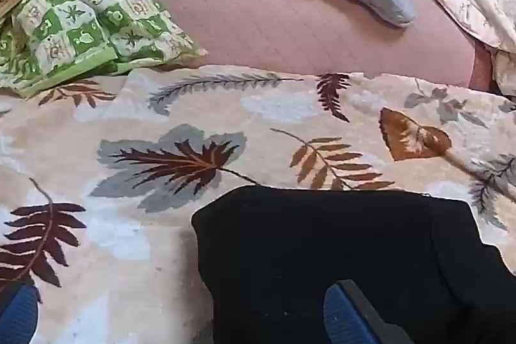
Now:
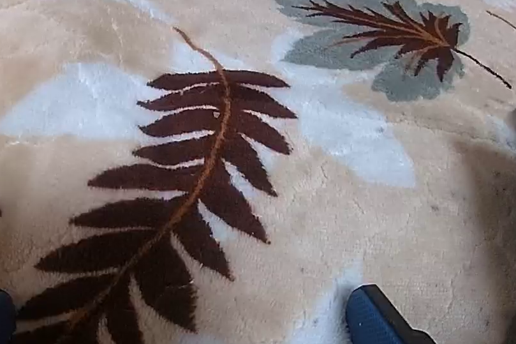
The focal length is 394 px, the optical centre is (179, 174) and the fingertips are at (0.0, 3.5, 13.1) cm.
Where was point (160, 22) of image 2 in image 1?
[22, 175]
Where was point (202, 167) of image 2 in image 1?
[34, 254]
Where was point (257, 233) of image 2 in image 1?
[55, 283]
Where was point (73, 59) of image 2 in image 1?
out of view
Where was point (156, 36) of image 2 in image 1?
[18, 184]
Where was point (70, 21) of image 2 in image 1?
out of view
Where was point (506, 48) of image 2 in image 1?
[275, 157]
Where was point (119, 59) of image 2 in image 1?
out of view
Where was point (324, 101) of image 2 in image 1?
[105, 217]
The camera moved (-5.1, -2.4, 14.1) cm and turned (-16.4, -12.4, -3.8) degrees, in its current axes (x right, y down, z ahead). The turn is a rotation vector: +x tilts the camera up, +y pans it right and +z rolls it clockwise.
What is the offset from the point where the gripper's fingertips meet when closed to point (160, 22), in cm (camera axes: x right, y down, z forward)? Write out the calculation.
Match in image 1: (22, 175)
Lens distortion: too large to triangulate
Estimated depth ≈ 18.3 cm
Right of the camera ≈ -0.9 cm
Down from the camera ≈ -7.4 cm
Offset = (right, down, depth) - fingertips = (-0.9, -7.4, 18.3) - (0.0, 3.5, 13.1) = (-0.9, -10.9, 5.2) cm
Is that point where the fingertips would close? no
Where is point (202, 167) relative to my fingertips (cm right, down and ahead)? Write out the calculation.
Match in image 1: (34, 254)
Lens distortion: too large to triangulate
Estimated depth ≈ 13.6 cm
Right of the camera = (x - centre x) * depth / focal length = (202 - 179) * 13.6 / 394 = 0.8 cm
Down from the camera = (y - centre y) * depth / focal length = (167 - 174) * 13.6 / 394 = -0.2 cm
Offset = (right, down, depth) - fingertips = (0.8, -0.2, 13.6) - (0.0, 3.5, 13.1) = (0.8, -3.7, 0.5) cm
Is that point where the fingertips would close? no
